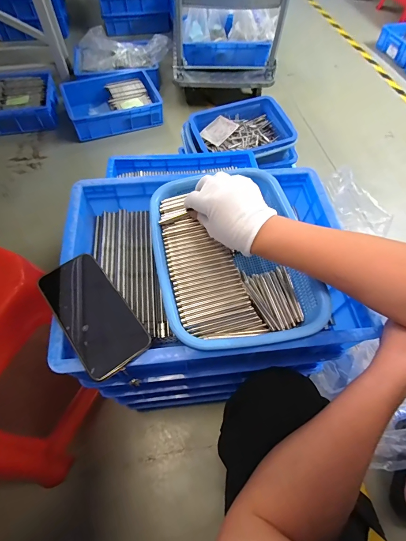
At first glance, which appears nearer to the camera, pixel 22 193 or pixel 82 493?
pixel 82 493

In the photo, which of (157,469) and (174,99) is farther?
(174,99)

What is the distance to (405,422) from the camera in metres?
0.70

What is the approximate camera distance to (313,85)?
1.49 metres

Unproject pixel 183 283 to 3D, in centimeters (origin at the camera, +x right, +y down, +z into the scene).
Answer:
(-2.7, 1.7, 40.2)

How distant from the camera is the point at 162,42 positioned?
143.4cm

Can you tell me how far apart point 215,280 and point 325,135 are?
124.5 centimetres

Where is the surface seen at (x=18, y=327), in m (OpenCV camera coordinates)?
(-0.276, 0.085, 0.442)

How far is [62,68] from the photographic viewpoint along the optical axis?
1379 millimetres

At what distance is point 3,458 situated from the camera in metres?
0.49

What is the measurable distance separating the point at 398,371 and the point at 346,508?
0.475ft

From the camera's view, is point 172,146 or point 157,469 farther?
point 172,146

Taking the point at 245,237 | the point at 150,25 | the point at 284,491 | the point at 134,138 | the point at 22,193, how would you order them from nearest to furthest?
the point at 284,491
the point at 245,237
the point at 22,193
the point at 134,138
the point at 150,25

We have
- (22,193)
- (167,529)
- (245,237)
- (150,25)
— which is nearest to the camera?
(245,237)

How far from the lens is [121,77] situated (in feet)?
4.54

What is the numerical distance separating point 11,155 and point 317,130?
1.34m

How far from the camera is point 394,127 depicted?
1.39 m

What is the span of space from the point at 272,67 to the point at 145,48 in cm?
62.5

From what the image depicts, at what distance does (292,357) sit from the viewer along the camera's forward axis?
0.43m

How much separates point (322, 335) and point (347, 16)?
2.68m

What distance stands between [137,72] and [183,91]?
9.03 inches

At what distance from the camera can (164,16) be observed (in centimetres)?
170.7

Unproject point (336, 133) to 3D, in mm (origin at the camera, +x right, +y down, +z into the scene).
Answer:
(612, -628, 1352)
